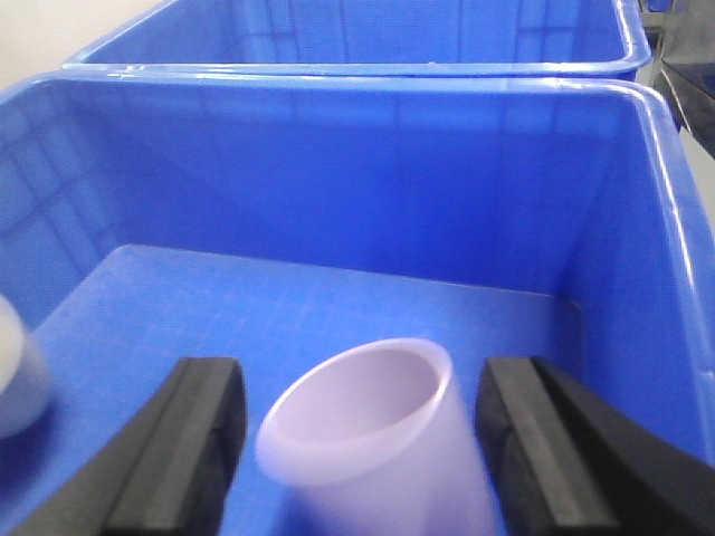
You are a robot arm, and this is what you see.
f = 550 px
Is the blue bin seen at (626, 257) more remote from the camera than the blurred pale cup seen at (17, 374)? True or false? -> False.
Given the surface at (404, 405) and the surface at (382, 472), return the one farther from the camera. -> The surface at (404, 405).
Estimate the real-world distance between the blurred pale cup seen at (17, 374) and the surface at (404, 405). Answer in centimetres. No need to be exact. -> Approx. 22 centimetres.
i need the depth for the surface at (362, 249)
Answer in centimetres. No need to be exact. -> Approx. 43 centimetres.
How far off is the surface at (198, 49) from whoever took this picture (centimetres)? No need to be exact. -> Approx. 58 centimetres.
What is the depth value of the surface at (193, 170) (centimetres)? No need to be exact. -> Approx. 42 centimetres.
